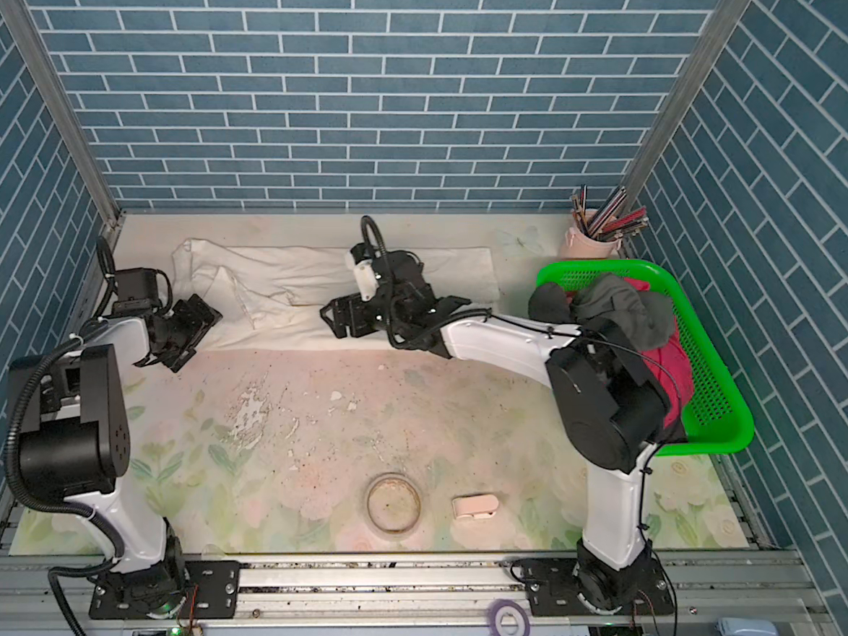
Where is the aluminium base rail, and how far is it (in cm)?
(462, 590), 76.7 cm
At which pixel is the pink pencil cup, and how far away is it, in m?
(575, 245), 1.065 m
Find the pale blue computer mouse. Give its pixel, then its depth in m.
(753, 631), 0.706 m
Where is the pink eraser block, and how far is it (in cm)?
(465, 506), 79.9 cm
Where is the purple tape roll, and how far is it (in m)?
(498, 609), 0.730 m
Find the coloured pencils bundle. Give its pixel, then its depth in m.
(608, 218), 1.071 m
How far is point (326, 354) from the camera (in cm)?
100.1
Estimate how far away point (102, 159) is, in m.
1.154
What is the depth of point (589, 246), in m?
1.057
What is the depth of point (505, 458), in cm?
88.1
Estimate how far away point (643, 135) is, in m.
1.116
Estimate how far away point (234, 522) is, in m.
0.814
